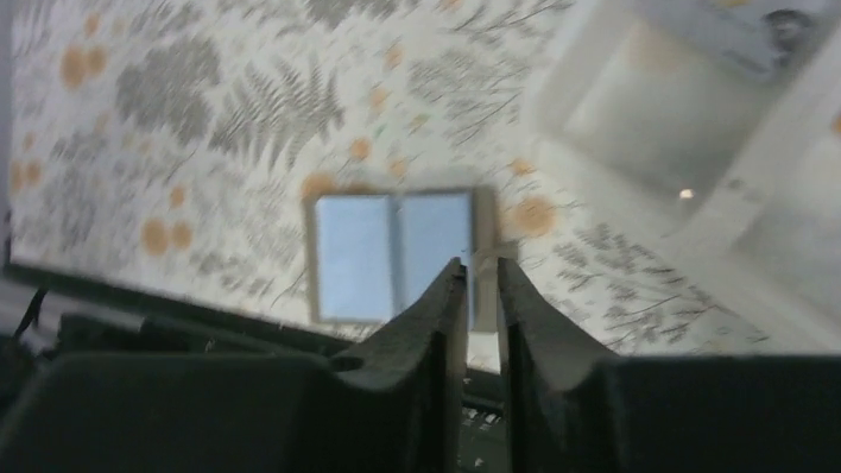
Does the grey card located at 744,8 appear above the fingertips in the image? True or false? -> True.
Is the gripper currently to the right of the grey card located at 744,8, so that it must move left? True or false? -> False
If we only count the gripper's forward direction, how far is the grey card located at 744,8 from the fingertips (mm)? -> 187 millimeters more.
